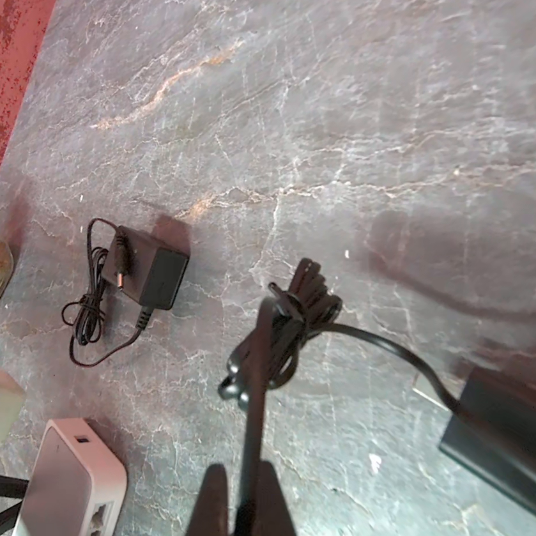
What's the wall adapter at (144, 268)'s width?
around 4.6 centimeters
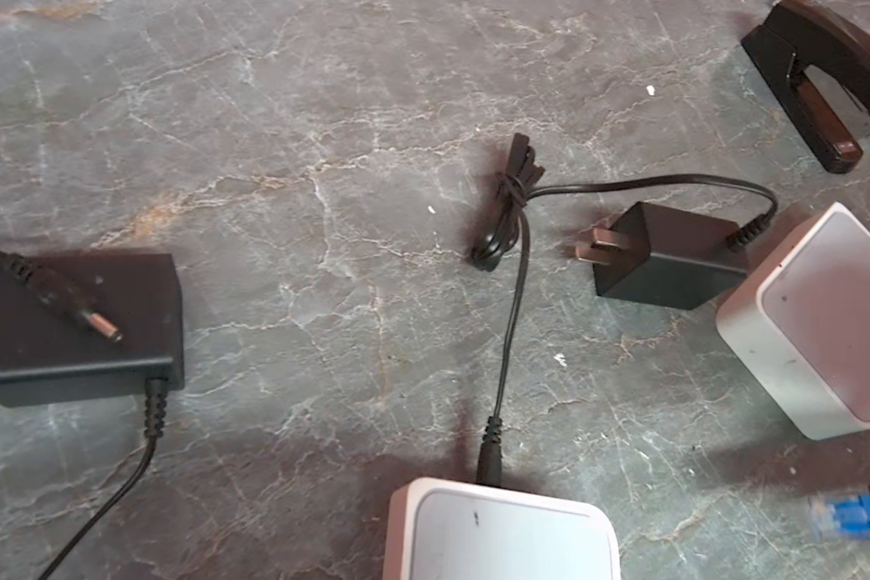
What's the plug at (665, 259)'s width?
around 4.0 centimeters
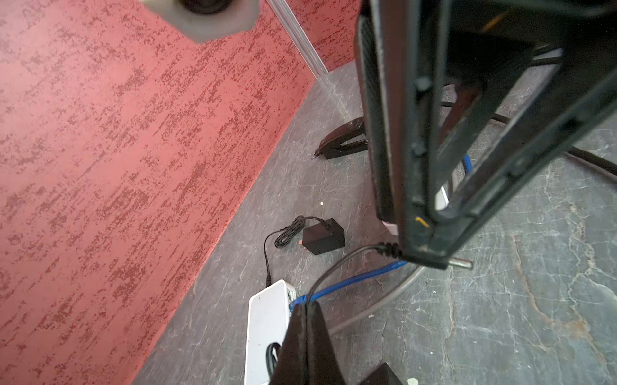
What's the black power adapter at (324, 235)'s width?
around 3.9 centimeters
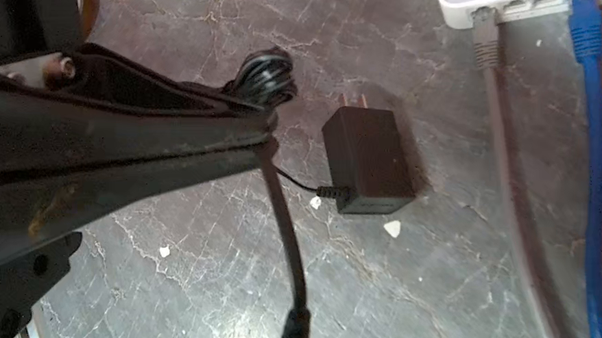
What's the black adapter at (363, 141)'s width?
around 4.2 centimeters
